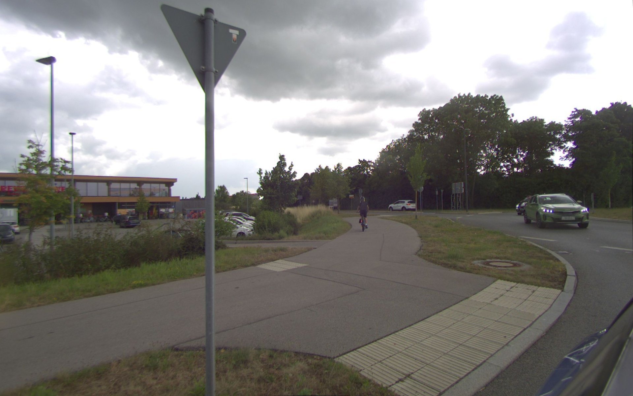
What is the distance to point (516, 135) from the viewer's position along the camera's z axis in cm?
4748

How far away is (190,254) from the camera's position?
33.9ft

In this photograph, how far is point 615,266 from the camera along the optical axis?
6.75 metres

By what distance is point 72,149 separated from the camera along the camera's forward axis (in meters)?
26.3

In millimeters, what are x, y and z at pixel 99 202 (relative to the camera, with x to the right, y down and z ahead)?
(-40449, 1471, 62183)

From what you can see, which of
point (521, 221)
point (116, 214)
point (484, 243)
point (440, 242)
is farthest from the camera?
point (116, 214)

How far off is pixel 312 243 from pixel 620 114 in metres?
56.1

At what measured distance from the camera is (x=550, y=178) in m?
44.6

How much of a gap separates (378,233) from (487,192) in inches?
1586

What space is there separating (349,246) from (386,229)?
549 centimetres

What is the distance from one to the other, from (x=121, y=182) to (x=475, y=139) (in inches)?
2559

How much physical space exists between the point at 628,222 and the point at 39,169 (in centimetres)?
2356

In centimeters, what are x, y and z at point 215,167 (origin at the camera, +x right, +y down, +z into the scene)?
(-65, -17, 221)

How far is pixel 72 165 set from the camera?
86.0 feet

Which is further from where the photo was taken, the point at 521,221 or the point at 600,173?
the point at 600,173

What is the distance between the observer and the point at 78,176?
191 feet

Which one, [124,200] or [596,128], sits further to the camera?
[124,200]

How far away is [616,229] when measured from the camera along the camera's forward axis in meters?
12.7

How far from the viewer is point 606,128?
141 feet

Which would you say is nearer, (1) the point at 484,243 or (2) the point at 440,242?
(1) the point at 484,243

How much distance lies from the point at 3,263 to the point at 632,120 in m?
63.0

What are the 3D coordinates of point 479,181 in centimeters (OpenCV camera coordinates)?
(2287, -165, 4477)

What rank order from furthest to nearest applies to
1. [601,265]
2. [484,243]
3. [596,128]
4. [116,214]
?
[116,214]
[596,128]
[484,243]
[601,265]
